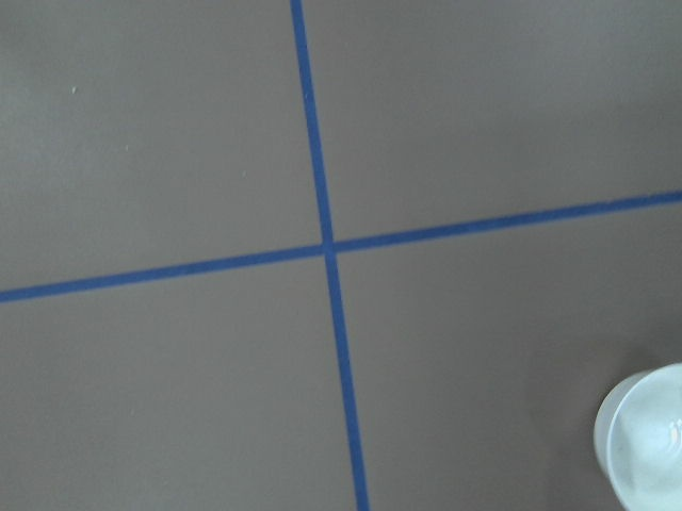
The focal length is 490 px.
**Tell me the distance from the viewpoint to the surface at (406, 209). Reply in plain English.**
The surface at (406, 209) appears at a camera distance of 15.7 inches.

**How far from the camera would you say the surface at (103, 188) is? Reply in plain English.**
Relative to the camera, the surface at (103, 188) sits at a depth of 16.1 inches.

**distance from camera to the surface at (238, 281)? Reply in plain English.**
Seen from the camera, the surface at (238, 281) lies at a depth of 15.8 inches.

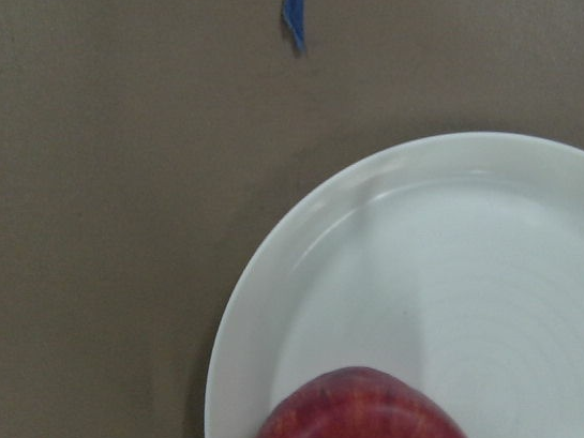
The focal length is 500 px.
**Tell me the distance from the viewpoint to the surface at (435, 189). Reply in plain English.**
The surface at (435, 189) appears at a camera distance of 7.0 inches.

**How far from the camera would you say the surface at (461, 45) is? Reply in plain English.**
Relative to the camera, the surface at (461, 45) sits at a depth of 7.6 inches.

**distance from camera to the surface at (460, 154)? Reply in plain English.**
Seen from the camera, the surface at (460, 154) lies at a depth of 6.7 inches.

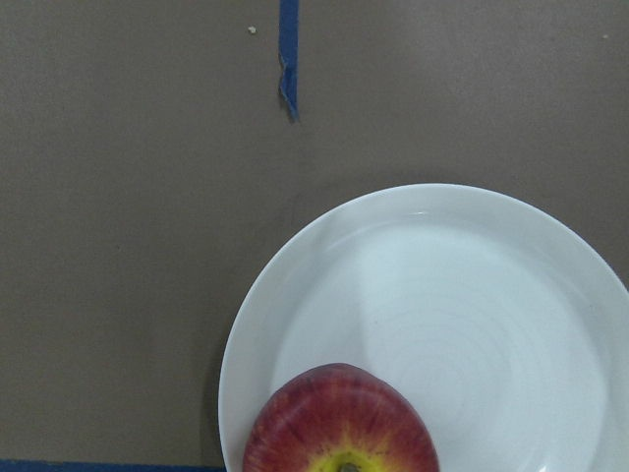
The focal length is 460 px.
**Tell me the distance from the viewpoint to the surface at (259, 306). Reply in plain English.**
The surface at (259, 306) appears at a camera distance of 7.8 inches.

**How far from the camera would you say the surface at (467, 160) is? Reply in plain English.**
Relative to the camera, the surface at (467, 160) sits at a depth of 8.7 inches.

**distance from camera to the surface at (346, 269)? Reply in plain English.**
Seen from the camera, the surface at (346, 269) lies at a depth of 8.3 inches.

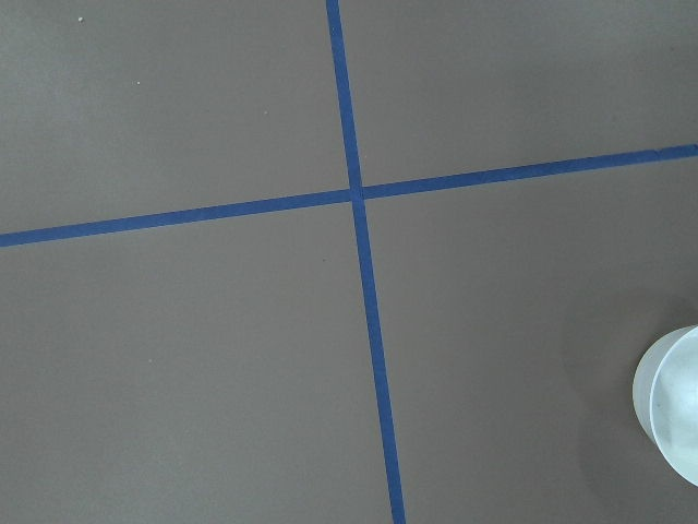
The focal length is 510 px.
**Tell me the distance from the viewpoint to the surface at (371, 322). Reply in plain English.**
The surface at (371, 322) appears at a camera distance of 15.6 inches.

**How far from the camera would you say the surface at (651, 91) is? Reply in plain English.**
Relative to the camera, the surface at (651, 91) sits at a depth of 15.5 inches.

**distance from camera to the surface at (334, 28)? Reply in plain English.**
Seen from the camera, the surface at (334, 28) lies at a depth of 15.7 inches.

